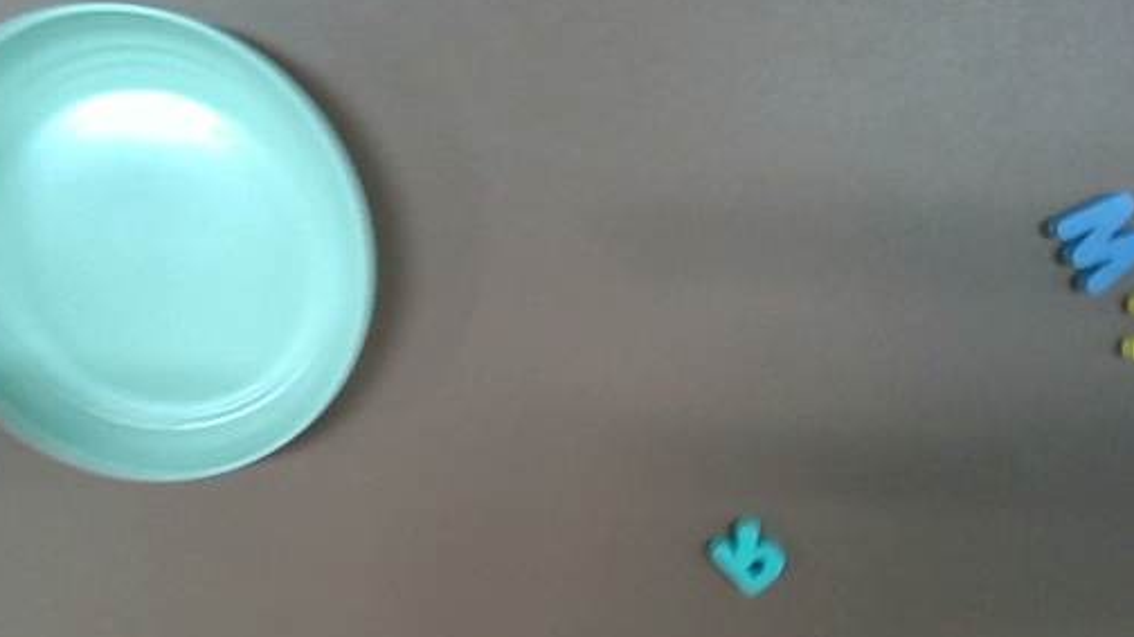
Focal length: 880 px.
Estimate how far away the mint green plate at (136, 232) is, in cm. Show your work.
Real size ≈ 19.8 cm
Opposite edges: (132, 7), (132, 478)
Size in the image = 478 - 7 = 471 px
Depth = focal length × real size / size in the image = 880 × 19.8 / 471 = 37.0 cm
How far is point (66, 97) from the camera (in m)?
0.361
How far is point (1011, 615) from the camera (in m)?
0.443
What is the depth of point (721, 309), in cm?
39.1
